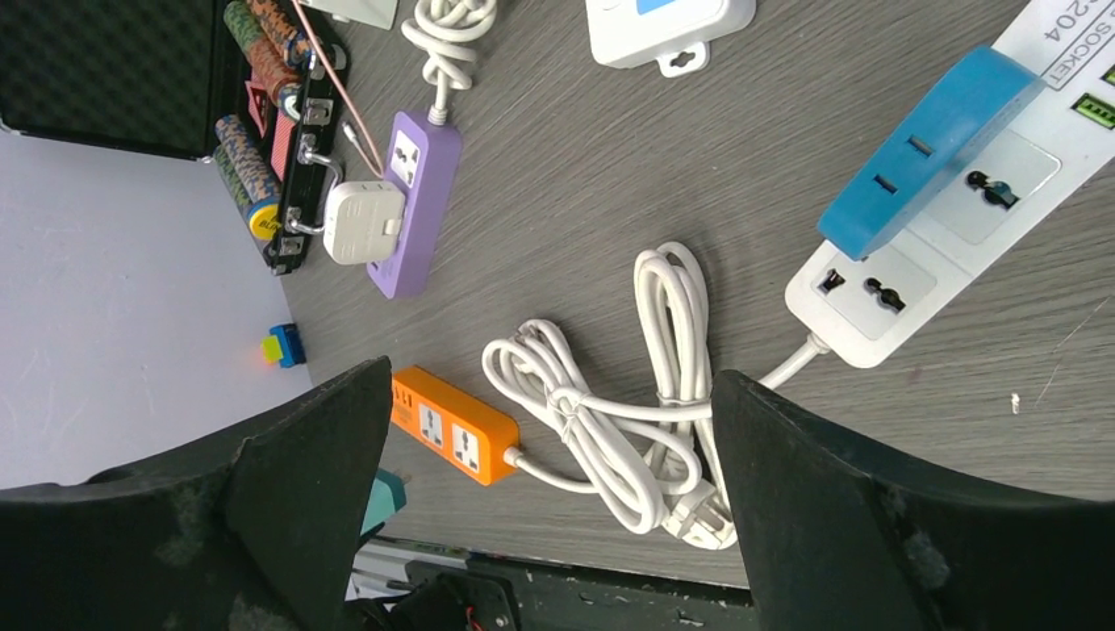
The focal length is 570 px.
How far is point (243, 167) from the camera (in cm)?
65.8
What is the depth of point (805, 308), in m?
0.241
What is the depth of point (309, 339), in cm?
73.8
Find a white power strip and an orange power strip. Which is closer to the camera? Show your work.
White power strip: at (1051, 150), depth ≈ 17.6 cm
Orange power strip: at (454, 423), depth ≈ 46.4 cm
Depths: 17.6 < 46.4
Answer: white power strip
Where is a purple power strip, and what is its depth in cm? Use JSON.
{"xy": [424, 158], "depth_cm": 41.8}
